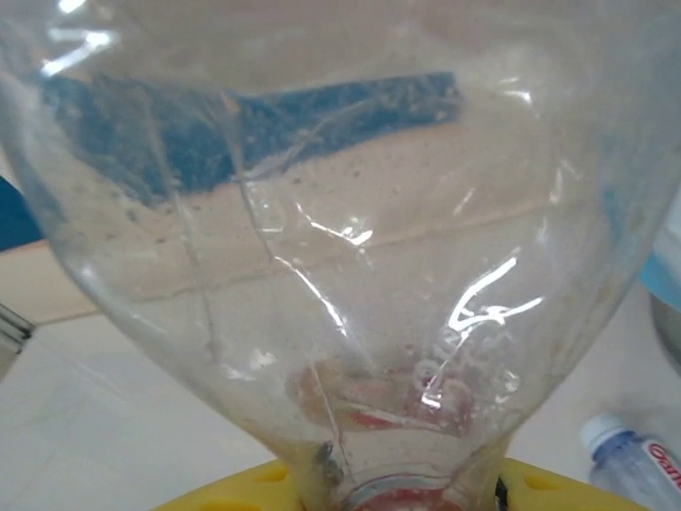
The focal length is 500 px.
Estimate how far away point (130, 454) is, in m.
0.53
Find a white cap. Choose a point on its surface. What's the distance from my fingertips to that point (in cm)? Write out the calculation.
Where the fingertips would meet: pixel (408, 481), depth ~ 9.4 cm
White cap: pixel (604, 426), depth ~ 32.5 cm
Ahead = object depth - fingertip depth = 32.5 - 9.4 = 23.1 cm
Right of the fingertips ~ 13.2 cm
Down from the fingertips ~ 4.7 cm
Total distance = sqrt(ahead**2 + right**2 + down**2) = sqrt(23.1**2 + 13.2**2 + 4.7**2) = 27.0 cm
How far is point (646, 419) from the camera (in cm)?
35.9
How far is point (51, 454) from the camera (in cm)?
57.5
